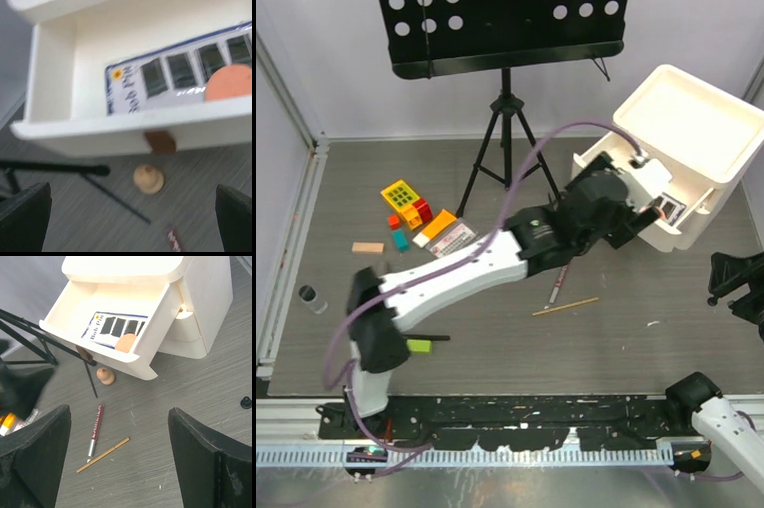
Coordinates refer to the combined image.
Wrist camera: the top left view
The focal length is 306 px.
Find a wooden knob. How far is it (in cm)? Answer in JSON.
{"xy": [148, 178], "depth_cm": 40.8}
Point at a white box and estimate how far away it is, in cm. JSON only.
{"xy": [50, 94], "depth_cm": 30.8}
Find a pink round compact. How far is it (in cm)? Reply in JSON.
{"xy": [235, 83], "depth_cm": 27.2}
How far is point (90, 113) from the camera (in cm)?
32.9
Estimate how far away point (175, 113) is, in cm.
22.7
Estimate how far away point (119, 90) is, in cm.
32.3
